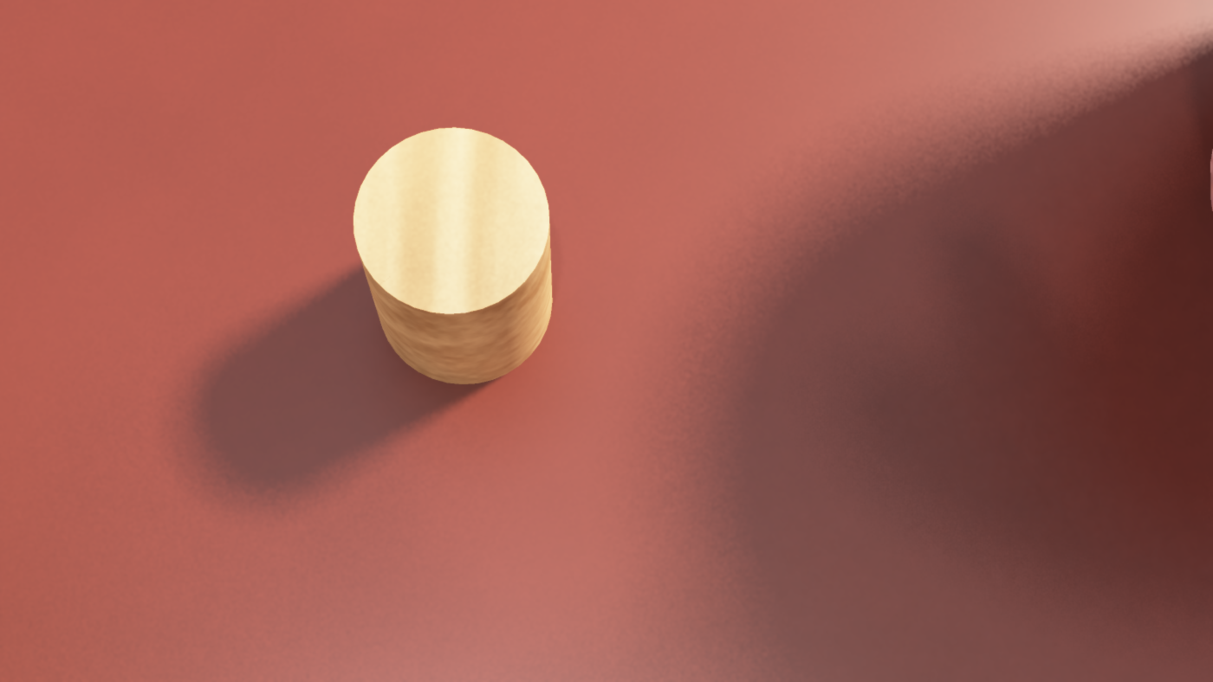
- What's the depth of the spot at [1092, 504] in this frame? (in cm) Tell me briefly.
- 33.4 cm or so.
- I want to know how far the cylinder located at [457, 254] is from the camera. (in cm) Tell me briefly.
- Estimated at 30.1 cm.
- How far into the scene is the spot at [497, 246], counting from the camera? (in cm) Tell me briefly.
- Somewhere near 30.2 cm.
